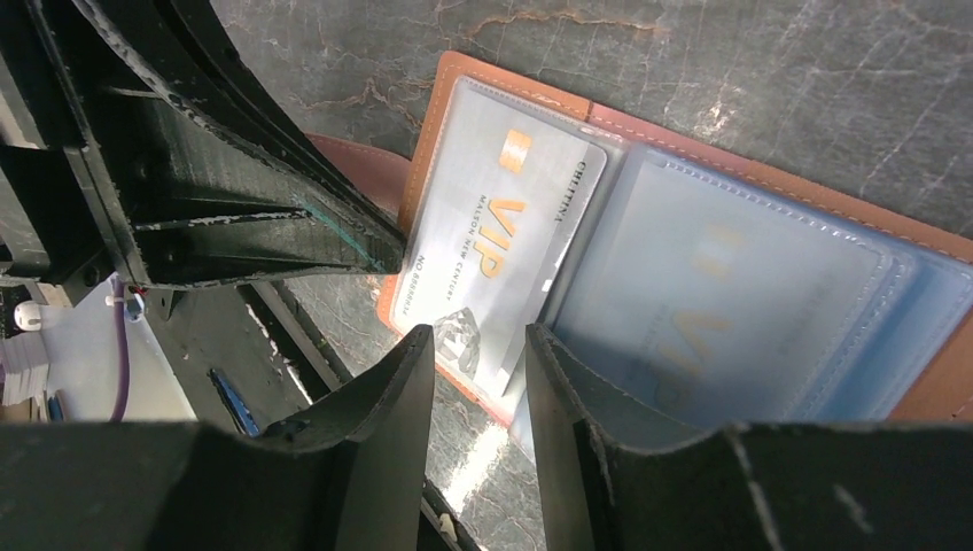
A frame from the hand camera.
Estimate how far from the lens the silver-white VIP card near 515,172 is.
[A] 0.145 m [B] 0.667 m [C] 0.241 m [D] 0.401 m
[A] 0.145 m
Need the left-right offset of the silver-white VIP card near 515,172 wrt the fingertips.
0.010 m to the right
